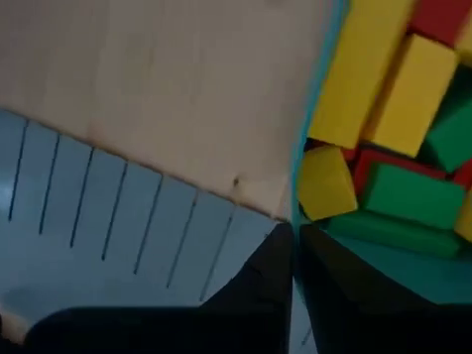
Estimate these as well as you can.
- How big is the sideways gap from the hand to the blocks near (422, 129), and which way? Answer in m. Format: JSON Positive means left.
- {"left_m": -0.087}
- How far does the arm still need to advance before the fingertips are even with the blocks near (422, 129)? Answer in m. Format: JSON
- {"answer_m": 0.101}
